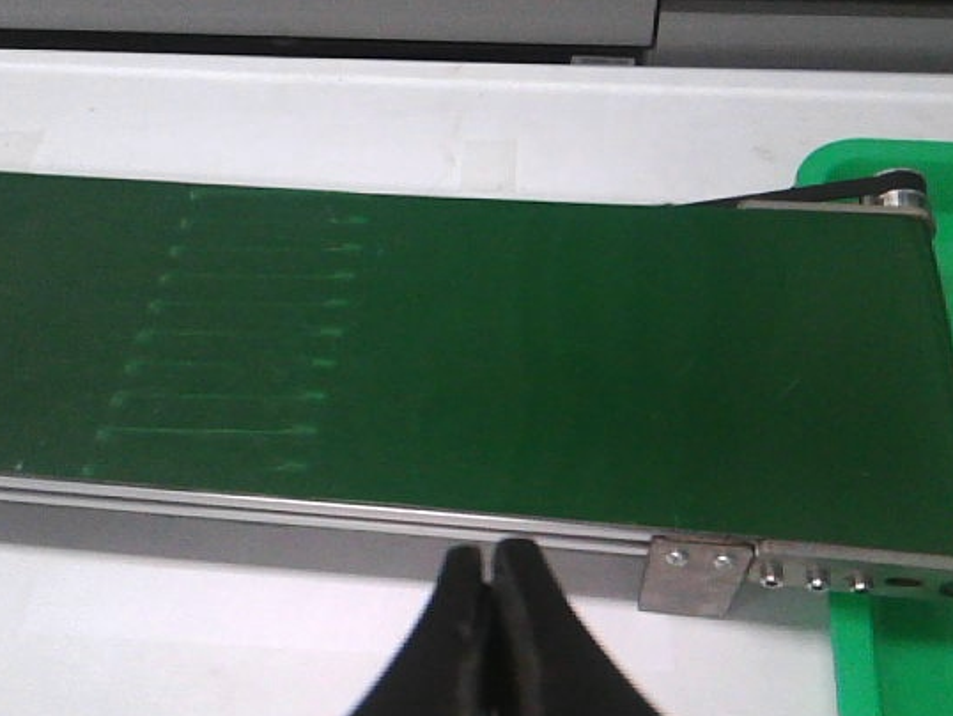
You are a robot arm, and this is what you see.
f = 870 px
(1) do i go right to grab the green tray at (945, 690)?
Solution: yes
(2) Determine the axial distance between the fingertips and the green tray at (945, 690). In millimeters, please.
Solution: ~166 millimeters
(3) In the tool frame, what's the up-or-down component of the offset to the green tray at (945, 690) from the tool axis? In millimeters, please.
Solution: 152 millimeters down
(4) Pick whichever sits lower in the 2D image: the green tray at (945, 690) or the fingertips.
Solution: the green tray at (945, 690)
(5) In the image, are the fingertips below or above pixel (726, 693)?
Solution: above
